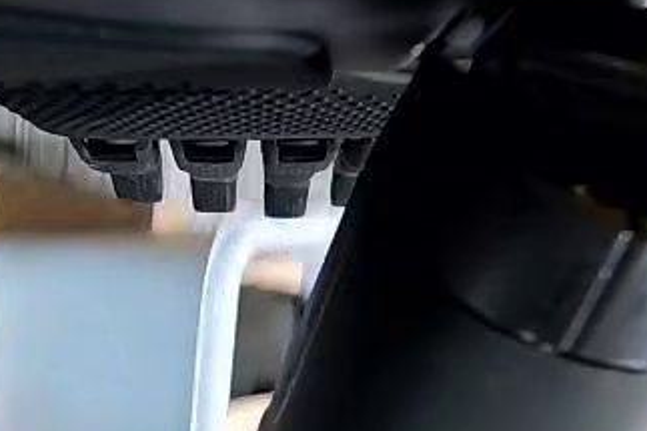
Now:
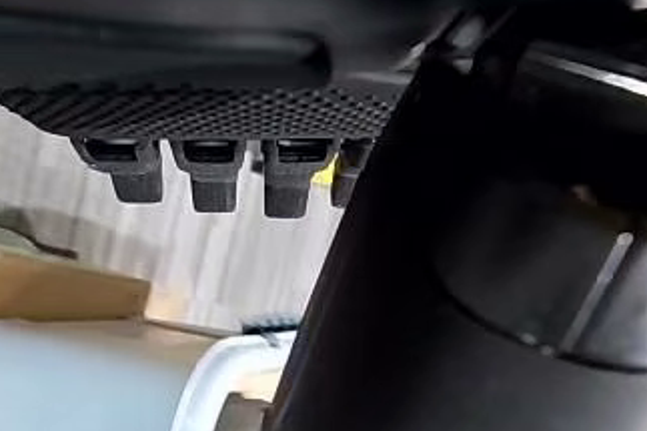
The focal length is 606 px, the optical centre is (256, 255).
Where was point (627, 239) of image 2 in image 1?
on the gripper
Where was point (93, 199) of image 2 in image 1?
hidden
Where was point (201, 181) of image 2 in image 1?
on the gripper
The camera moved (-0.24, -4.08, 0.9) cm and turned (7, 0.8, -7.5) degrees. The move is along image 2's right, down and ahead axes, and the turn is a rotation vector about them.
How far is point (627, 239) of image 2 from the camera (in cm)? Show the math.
Match in image 1: it moves with the camera, so can't triangulate
Depth ≈ 4.8 cm
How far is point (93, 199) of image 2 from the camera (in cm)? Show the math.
Match in image 1: hidden, so can't triangulate
Depth ≈ 93.2 cm
